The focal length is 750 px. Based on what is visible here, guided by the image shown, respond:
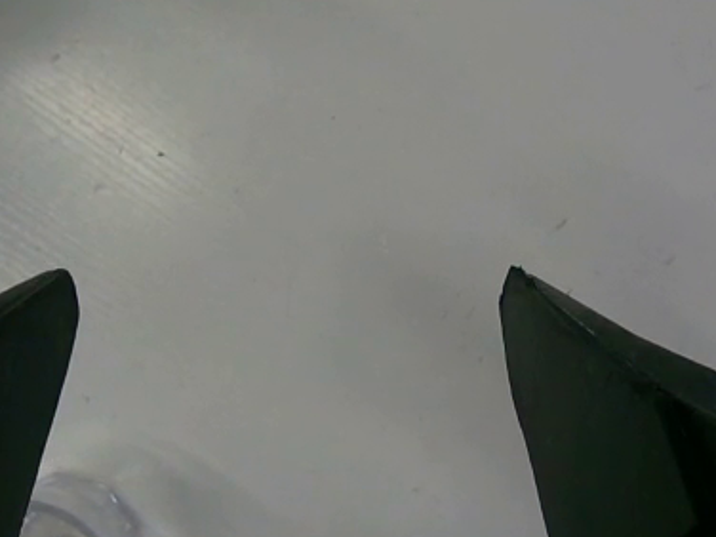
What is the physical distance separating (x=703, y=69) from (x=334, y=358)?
0.847 feet

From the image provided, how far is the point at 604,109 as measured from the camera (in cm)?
40.4

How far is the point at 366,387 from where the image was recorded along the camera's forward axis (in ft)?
1.23

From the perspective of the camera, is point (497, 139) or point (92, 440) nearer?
point (92, 440)

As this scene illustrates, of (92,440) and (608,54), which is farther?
(608,54)

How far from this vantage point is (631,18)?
410mm

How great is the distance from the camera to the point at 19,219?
0.35 metres

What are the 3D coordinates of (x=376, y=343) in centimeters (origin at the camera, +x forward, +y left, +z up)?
(37.5, -0.8, -3.6)

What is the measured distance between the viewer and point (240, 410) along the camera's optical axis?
0.36 metres

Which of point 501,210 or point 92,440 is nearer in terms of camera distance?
point 92,440

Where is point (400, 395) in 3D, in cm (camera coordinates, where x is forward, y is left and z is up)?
(37.6, -2.0, -6.1)

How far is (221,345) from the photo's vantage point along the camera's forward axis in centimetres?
36.3

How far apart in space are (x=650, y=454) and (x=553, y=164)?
0.33m

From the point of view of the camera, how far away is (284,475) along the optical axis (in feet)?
1.20

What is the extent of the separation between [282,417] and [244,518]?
0.05m

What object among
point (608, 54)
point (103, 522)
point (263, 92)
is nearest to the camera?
point (103, 522)

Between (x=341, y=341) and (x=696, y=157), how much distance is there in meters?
0.22

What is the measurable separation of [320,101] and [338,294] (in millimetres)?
98

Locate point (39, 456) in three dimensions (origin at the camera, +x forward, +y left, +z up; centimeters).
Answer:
(13.3, 5.7, -3.3)

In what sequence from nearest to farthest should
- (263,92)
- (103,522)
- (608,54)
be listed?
(103,522) → (263,92) → (608,54)

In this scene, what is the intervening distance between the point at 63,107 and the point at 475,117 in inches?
8.28

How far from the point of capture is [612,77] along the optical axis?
1.331ft

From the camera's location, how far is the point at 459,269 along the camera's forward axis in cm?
38.5
